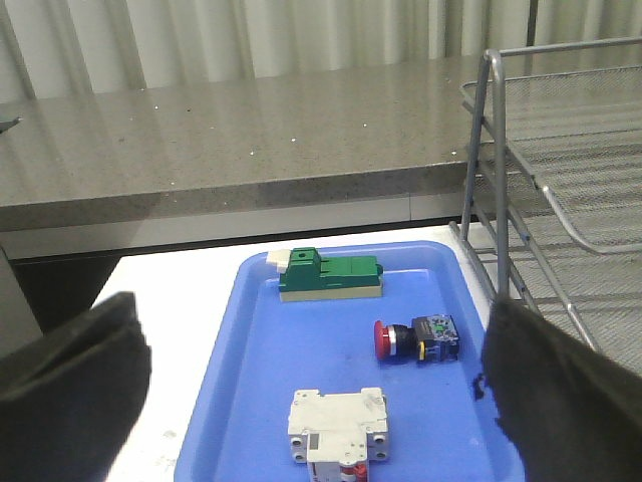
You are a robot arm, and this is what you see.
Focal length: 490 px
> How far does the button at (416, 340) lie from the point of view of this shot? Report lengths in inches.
18.3 in
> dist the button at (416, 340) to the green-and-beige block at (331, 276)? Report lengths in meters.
0.131 m
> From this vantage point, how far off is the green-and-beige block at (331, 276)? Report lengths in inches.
21.9 in
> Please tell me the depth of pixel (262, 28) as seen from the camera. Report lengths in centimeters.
113.3 cm
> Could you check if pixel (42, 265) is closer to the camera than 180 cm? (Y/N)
Y
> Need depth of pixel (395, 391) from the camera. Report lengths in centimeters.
44.6 cm
